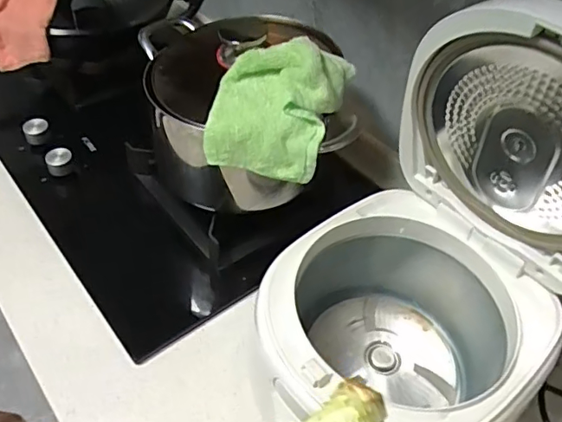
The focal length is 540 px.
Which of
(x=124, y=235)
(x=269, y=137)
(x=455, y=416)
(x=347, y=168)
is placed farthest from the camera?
(x=124, y=235)

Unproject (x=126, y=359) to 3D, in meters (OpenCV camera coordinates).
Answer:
(-0.181, 0.173, 0.650)

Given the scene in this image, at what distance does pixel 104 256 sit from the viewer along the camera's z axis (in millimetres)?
995

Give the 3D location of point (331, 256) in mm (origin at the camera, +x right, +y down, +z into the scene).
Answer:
(59, 53, 631)

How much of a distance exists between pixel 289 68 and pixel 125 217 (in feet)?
1.55

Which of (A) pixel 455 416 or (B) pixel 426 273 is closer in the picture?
(A) pixel 455 416

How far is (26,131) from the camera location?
848 millimetres

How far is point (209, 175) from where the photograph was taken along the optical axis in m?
0.73

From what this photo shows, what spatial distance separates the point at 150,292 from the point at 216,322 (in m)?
0.38

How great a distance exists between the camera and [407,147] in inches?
23.33

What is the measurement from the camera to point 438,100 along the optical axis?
53.2 centimetres

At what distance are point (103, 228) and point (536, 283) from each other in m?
0.71

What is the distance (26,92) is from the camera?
1048 millimetres

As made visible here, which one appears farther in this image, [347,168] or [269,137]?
[347,168]

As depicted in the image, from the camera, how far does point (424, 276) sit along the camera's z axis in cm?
65.1

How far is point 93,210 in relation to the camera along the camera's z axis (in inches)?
37.24

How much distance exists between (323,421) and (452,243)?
1.037ft

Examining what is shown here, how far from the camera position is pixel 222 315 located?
0.69 meters

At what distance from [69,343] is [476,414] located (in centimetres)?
46.1

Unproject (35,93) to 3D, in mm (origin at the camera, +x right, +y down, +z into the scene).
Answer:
(-478, -230, 1045)

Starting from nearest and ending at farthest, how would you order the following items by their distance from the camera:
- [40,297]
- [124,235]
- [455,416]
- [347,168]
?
1. [455,416]
2. [40,297]
3. [347,168]
4. [124,235]

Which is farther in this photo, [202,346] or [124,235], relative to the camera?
[124,235]

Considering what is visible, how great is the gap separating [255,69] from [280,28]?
113 mm
